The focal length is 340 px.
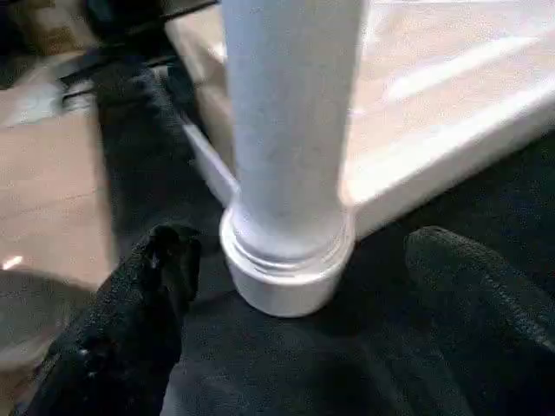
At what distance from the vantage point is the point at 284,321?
157mm

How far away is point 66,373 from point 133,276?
0.020 m

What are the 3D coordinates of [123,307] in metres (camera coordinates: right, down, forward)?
(-0.028, 0.018, 0.062)

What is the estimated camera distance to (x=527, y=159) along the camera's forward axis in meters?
0.233

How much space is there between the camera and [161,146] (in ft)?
0.776

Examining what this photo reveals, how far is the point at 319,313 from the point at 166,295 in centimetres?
10.2

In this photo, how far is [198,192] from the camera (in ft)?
0.686

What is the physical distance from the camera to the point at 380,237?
18.9 centimetres

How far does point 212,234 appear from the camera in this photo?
0.189 m

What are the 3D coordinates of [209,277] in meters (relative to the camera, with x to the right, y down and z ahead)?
(-0.034, 0.034, 0.172)

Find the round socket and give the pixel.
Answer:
[286,269]

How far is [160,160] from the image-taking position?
228mm

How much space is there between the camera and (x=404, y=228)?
0.635ft
